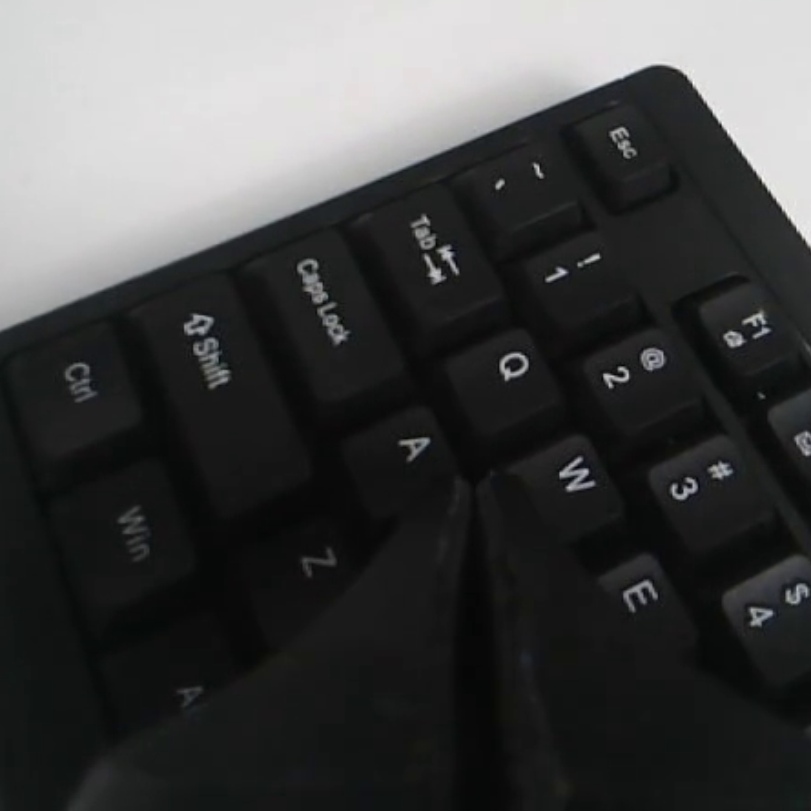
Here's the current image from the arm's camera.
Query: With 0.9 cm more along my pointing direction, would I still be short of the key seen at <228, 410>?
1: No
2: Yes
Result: 2
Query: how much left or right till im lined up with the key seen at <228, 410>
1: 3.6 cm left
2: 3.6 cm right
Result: 1
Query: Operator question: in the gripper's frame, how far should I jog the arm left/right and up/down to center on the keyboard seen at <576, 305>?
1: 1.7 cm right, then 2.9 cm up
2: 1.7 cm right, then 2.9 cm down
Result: 1
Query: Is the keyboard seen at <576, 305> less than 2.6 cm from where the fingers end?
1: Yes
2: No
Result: 2
